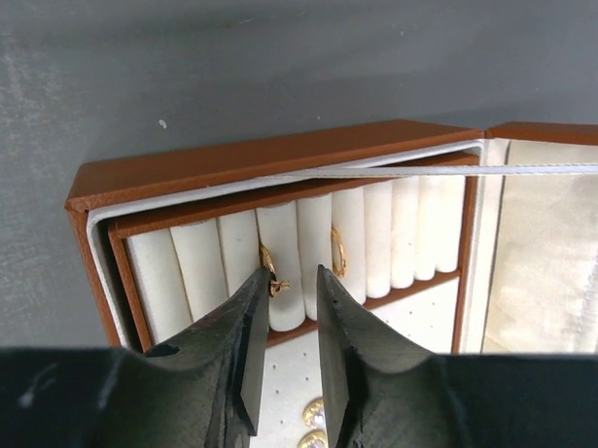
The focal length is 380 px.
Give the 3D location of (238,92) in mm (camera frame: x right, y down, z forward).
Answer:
(-29, -62, 180)

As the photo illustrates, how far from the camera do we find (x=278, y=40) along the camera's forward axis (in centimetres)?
18.0

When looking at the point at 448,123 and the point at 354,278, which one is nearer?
the point at 354,278

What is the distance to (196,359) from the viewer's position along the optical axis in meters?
0.066

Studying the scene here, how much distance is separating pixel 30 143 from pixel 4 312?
76 millimetres

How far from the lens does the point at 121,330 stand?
12.6 cm

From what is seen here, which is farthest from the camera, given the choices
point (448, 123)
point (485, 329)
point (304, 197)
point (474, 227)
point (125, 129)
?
point (448, 123)

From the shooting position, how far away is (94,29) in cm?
15.0

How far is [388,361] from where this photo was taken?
2.59 inches

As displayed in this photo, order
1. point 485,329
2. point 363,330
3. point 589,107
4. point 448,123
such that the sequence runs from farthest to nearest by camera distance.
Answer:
point 589,107 → point 448,123 → point 485,329 → point 363,330

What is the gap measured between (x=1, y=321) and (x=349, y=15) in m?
0.218

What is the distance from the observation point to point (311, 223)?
148 mm

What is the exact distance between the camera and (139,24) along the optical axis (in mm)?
155

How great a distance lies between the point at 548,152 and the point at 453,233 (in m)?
0.056

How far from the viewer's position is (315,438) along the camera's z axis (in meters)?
0.186

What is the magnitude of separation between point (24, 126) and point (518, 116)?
0.289 meters

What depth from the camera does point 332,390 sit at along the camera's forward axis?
0.330ft

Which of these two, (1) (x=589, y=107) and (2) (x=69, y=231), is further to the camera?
(1) (x=589, y=107)

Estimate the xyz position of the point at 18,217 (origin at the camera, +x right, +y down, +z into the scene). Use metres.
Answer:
(-0.117, -0.003, 0.158)

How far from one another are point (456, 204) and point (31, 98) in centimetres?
18.6

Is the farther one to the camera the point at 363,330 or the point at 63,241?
the point at 63,241

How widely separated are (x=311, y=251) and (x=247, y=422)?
73 mm

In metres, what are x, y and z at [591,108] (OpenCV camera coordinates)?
(0.231, -0.092, 0.296)
